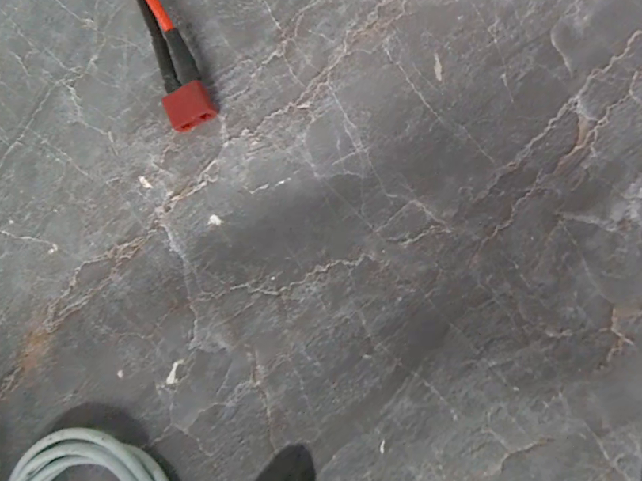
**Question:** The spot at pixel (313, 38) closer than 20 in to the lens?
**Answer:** yes

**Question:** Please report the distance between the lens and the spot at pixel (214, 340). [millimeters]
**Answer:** 189 mm

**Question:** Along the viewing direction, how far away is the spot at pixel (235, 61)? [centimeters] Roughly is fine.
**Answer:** 19 cm

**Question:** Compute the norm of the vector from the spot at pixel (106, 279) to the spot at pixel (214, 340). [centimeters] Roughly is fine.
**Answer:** 5 cm

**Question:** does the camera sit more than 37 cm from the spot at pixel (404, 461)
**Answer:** no

